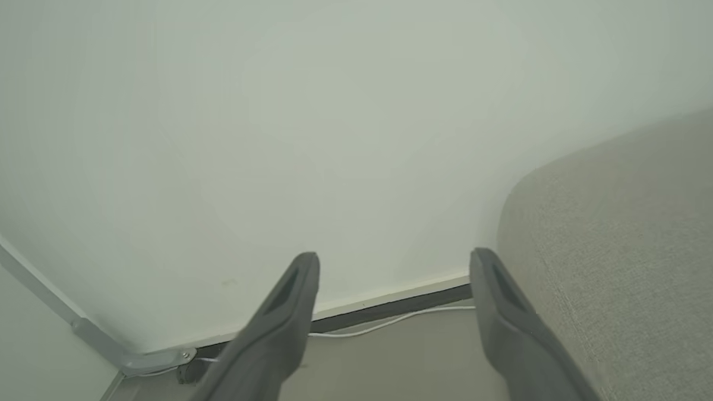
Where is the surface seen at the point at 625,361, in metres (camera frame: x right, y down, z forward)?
(0.177, 0.106, 0.221)

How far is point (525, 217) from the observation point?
41.1cm

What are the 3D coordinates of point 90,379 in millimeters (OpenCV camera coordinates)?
(-628, 422, 884)

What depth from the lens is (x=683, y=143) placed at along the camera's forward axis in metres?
0.35

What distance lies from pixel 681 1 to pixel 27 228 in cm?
120.9

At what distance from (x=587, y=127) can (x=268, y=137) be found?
522mm

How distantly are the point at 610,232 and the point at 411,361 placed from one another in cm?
51.6

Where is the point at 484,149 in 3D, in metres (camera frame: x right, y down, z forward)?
(0.215, -0.086, 0.615)

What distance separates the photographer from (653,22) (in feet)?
1.60

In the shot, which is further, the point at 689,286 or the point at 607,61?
the point at 607,61

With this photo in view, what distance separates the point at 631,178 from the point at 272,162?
529mm

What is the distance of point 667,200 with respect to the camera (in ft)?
0.97

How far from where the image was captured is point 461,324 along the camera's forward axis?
73.7cm

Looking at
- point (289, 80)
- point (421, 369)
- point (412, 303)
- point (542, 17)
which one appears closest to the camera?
point (542, 17)

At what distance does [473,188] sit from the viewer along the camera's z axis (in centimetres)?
65.6

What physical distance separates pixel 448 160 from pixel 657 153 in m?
0.32

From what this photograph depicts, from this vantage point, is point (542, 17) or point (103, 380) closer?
point (542, 17)

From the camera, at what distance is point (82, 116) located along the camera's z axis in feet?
2.16

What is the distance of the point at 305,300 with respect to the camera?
91mm

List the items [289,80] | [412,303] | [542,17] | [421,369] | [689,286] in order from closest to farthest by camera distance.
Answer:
[689,286]
[542,17]
[289,80]
[421,369]
[412,303]

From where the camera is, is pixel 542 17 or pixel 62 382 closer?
pixel 542 17

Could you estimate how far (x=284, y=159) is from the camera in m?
0.66

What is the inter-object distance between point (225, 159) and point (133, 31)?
0.22 metres
